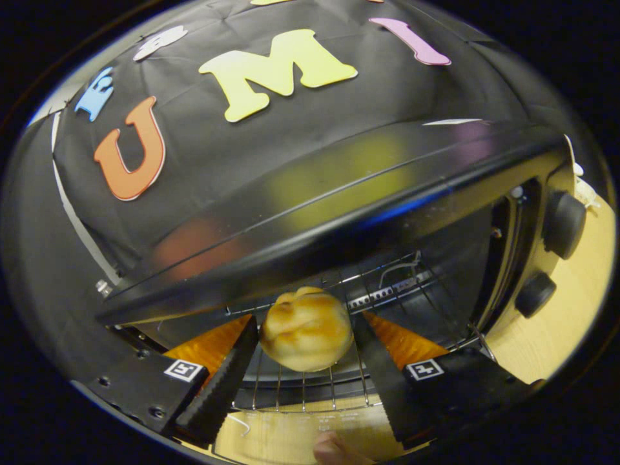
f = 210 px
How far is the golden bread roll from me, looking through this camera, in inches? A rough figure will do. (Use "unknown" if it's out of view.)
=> 4 in
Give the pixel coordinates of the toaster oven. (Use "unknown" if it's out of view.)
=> (x=342, y=213)
